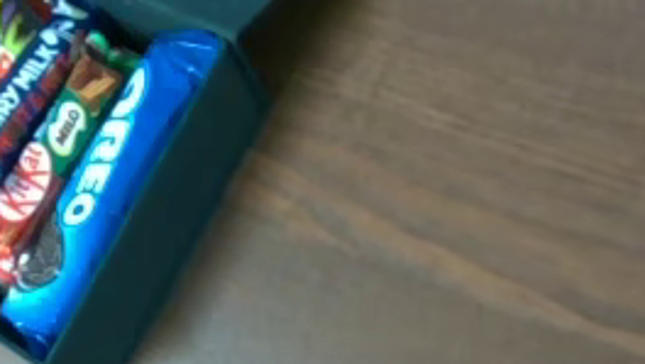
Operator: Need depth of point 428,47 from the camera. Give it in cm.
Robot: Around 45.2 centimeters.
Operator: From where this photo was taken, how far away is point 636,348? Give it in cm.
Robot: 38.9 centimeters from the camera.
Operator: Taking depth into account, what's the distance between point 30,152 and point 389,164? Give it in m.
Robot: Roughly 0.189 meters.
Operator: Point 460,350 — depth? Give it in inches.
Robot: I'd say 15.8 inches.
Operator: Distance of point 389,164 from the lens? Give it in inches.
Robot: I'd say 17.1 inches.
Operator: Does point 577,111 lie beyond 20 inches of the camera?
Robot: no
